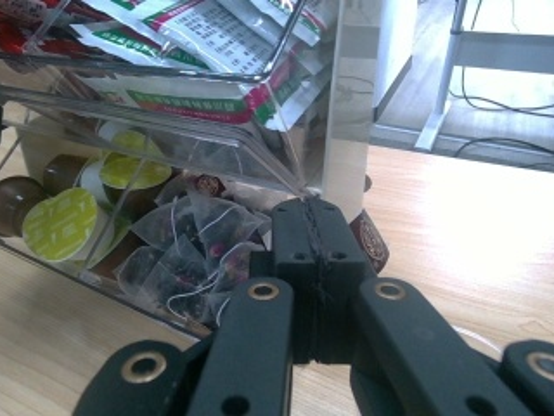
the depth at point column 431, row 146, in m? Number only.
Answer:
1.573
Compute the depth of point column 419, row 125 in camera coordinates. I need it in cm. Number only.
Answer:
174.5
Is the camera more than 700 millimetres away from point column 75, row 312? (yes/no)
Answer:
no
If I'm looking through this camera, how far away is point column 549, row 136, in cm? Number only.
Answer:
156.0
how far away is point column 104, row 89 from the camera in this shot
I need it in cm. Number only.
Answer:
17.4
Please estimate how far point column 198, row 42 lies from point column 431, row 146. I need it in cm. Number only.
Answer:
158.4
